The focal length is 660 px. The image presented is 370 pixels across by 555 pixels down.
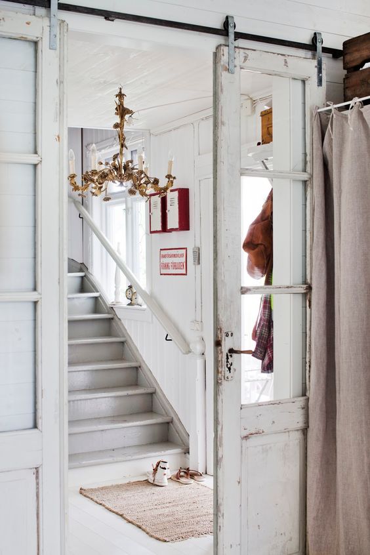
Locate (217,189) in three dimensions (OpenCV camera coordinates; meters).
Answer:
(0.14, -0.37, 2.77)

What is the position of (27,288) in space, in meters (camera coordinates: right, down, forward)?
(-0.58, 0.04, 2.44)

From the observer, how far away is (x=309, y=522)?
2898 mm

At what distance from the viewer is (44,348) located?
7.92 ft

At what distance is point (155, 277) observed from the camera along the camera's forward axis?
5375 mm

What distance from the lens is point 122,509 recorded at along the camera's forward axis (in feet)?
13.0

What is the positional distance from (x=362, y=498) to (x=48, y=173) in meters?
1.79

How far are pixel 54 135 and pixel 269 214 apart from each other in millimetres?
1016

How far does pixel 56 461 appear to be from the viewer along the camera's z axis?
2434 millimetres

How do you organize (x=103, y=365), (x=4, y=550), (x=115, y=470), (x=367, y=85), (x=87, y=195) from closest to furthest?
(x=4, y=550) → (x=367, y=85) → (x=115, y=470) → (x=103, y=365) → (x=87, y=195)

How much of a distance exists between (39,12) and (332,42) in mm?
1395

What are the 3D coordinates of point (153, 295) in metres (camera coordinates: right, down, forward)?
(-0.26, 0.15, 5.41)

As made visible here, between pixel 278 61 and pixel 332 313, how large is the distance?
113 cm

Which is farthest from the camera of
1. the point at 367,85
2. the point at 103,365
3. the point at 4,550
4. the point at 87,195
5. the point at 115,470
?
the point at 87,195

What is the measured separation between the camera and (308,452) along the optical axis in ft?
9.55

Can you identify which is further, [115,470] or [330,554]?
[115,470]

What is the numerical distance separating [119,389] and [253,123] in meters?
3.02

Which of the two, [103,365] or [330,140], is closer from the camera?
[330,140]

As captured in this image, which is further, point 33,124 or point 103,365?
point 103,365

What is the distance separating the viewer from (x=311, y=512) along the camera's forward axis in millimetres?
2887

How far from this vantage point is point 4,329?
240cm

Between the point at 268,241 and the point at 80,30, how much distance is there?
3.82 ft

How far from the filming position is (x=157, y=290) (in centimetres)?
535
